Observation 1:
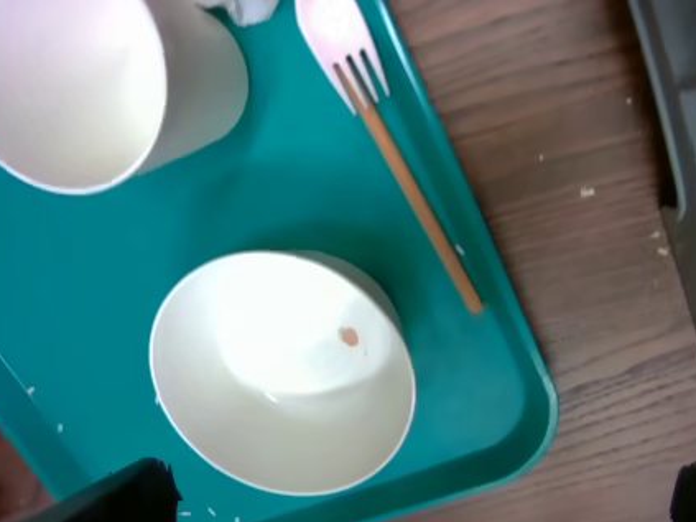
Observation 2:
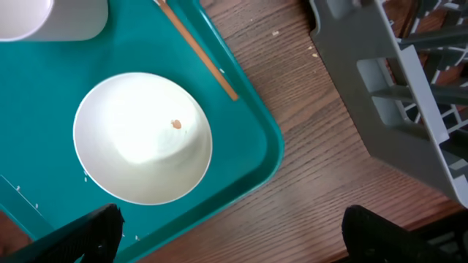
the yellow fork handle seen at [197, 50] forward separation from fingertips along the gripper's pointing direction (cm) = 16.4
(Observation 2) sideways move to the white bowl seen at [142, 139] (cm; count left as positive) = 9.4
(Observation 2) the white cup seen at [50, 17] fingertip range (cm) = 16.1
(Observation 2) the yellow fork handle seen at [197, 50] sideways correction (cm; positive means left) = 3.4
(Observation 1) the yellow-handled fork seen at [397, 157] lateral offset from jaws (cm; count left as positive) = 1.3
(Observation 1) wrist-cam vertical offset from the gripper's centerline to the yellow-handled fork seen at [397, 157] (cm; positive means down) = -2.8
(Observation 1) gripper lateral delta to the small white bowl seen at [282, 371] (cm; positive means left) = 7.5
